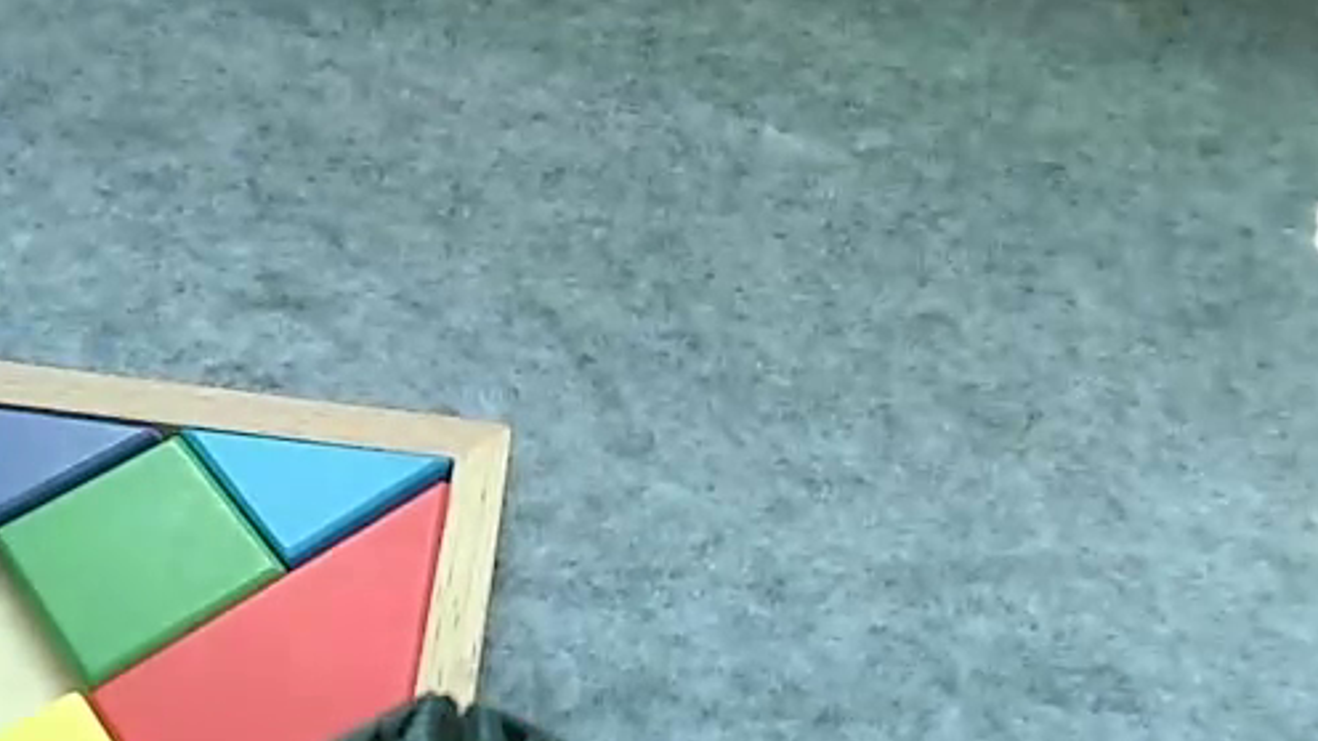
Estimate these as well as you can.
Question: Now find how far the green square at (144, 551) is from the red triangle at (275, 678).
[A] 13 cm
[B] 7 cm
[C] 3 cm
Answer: C

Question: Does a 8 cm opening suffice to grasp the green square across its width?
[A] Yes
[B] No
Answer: A

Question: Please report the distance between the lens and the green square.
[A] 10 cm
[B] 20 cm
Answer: B

